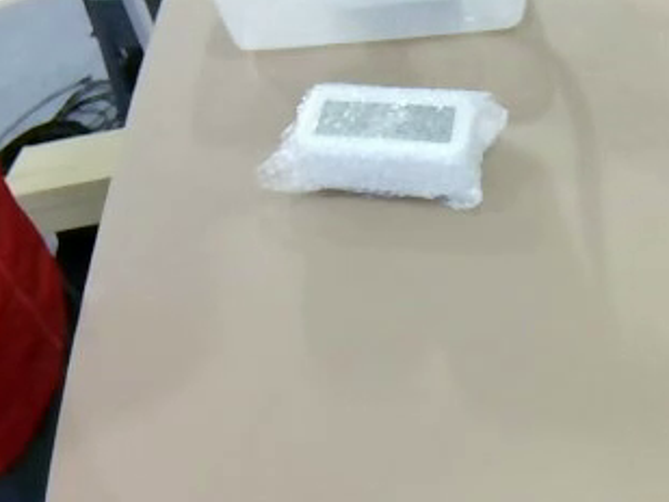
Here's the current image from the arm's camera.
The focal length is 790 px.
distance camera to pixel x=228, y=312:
0.598 metres.
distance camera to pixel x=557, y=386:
0.516 metres.
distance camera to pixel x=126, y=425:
0.552 metres.
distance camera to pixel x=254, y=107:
0.737 metres.
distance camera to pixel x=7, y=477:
0.741 metres.
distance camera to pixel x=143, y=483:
0.521 metres.
